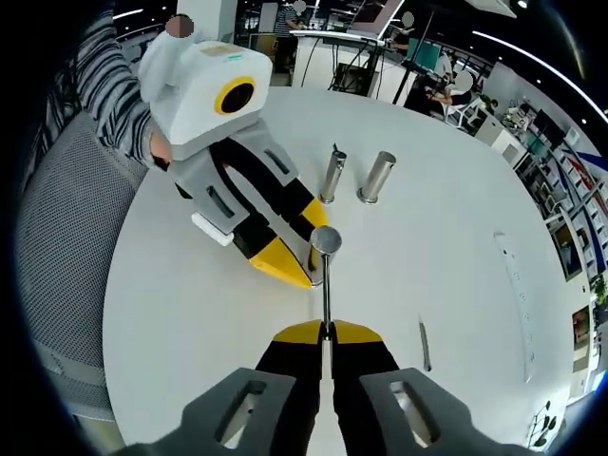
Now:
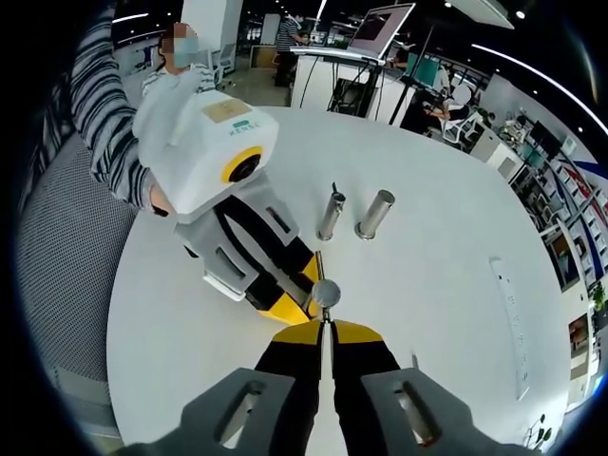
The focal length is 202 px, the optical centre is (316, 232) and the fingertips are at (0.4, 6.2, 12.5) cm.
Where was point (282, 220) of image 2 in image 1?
[281, 162]
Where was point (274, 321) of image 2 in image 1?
[268, 276]
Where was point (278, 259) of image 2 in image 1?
[277, 204]
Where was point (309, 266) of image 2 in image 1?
[308, 208]
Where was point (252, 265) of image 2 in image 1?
[243, 205]
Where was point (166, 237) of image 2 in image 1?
[168, 200]
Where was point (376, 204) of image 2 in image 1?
[377, 166]
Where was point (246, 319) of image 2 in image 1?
[244, 280]
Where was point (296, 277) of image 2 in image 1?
[296, 223]
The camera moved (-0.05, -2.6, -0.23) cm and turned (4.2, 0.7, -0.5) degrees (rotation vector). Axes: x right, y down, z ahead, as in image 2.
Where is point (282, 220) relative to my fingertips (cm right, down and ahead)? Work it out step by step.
Same point in image 1: (281, 162)
Lens distortion: too large to triangulate
Estimated depth: about 16.0 cm
Right of the camera = (x - centre x) * depth / focal length = (282 - 316) * 16.0 / 202 = -2.7 cm
Down from the camera = (y - centre y) * depth / focal length = (220 - 232) * 16.0 / 202 = -1.0 cm
From the fingertips = (right, down, depth) - fingertips = (-2.7, -1.0, 16.0) - (0.4, 6.2, 12.5) = (-3.1, -7.2, 3.5) cm
Between the fingers? no
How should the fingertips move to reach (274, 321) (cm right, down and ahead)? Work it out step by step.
Same point in image 1: (268, 276)
Lens distortion: too large to triangulate
Estimated depth: about 16.6 cm
Right of the camera: about -3.8 cm
Down from the camera: about 8.0 cm
From the fingertips = (right, down, depth) - fingertips = (-3.8, 8.0, 16.6) - (0.4, 6.2, 12.5) = (-4.2, 1.8, 4.1) cm
Between the fingers? no
